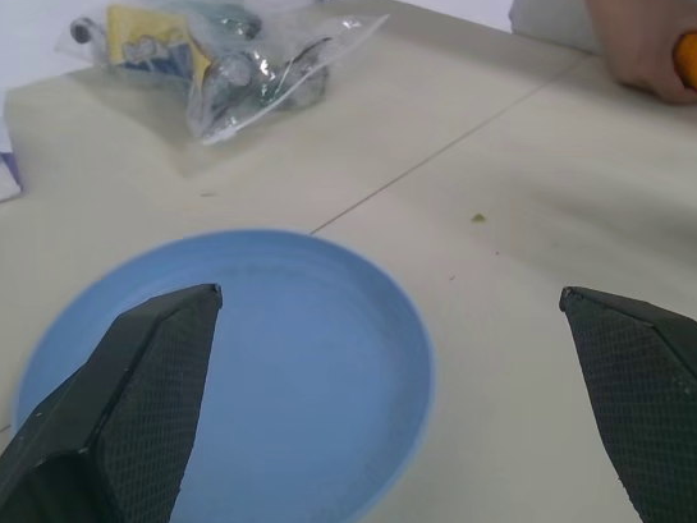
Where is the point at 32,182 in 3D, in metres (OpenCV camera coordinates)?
(-0.260, -0.065, 0.414)

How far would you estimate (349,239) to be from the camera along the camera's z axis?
0.357m

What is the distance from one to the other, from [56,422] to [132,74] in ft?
1.776

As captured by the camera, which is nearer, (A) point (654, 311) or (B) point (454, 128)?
(A) point (654, 311)

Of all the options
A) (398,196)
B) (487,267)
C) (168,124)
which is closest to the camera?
(487,267)

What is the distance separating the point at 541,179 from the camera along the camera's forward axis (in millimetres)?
424

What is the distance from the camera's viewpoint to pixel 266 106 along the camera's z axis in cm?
45.7

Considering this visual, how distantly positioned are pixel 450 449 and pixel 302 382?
0.079 meters

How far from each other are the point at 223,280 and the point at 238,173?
141 millimetres

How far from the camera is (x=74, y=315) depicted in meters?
0.274

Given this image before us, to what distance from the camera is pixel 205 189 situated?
0.404 metres

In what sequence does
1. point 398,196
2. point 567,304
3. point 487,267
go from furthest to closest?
1. point 398,196
2. point 487,267
3. point 567,304

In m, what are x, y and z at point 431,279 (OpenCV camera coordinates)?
(0.054, 0.012, 0.326)

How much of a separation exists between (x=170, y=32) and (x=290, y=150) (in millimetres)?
169

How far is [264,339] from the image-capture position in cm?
28.0

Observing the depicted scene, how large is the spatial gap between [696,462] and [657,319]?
0.021 meters

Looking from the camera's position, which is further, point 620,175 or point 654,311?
point 620,175

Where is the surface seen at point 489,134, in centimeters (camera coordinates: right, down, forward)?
(13.5, -12.1, 48.4)

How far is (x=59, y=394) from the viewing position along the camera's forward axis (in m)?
0.065

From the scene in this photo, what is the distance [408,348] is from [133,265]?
0.172 metres

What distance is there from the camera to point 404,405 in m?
0.245

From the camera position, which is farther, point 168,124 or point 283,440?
point 168,124

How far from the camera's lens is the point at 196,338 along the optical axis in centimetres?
8.9
